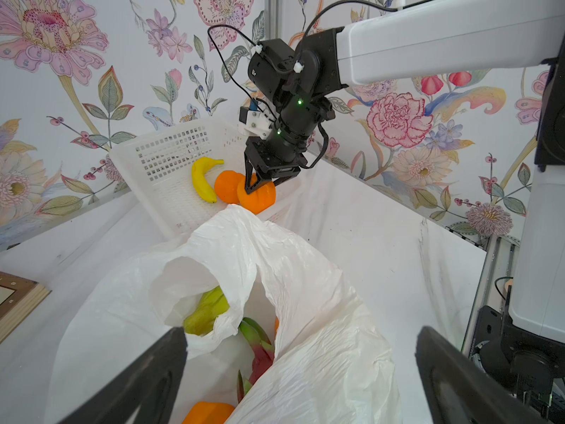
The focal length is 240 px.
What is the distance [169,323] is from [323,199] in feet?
1.306

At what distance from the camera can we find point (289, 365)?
263 mm

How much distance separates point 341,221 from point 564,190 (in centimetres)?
38.0

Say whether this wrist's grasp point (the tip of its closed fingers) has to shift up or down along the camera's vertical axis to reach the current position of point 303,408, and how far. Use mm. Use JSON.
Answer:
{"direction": "down", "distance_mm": 137}

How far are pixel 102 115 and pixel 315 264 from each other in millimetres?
540

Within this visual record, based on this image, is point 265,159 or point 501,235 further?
point 501,235

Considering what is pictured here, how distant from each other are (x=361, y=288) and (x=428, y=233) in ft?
0.762

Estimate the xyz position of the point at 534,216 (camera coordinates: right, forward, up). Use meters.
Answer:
(0.239, 0.206, -0.004)

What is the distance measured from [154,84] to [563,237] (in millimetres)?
729

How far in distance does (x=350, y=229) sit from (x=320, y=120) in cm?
26.7

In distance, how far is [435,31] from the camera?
194 mm

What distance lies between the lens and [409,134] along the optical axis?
56.6 cm

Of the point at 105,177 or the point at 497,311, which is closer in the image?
the point at 497,311

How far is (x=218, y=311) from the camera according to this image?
344 mm

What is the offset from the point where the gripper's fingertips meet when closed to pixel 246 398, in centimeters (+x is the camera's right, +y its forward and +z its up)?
(-4.3, 16.2, -13.3)

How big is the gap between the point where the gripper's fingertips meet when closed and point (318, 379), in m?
0.200

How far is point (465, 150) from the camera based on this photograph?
499mm

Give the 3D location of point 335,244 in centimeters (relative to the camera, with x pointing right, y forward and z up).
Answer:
(11.5, 50.2, -6.4)

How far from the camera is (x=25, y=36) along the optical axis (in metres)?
0.409

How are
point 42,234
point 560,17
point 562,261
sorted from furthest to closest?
point 42,234
point 562,261
point 560,17

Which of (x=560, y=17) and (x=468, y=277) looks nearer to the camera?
(x=560, y=17)

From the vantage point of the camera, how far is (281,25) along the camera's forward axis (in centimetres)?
67.4

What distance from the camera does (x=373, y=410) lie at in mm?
231

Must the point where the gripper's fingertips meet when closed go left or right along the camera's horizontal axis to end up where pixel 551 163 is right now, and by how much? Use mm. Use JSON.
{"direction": "right", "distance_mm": 212}

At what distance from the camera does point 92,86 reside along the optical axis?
497 mm

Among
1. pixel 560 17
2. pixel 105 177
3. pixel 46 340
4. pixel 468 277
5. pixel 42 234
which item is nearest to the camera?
pixel 560 17

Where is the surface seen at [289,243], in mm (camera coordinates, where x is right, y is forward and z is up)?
(10, 312, -38)
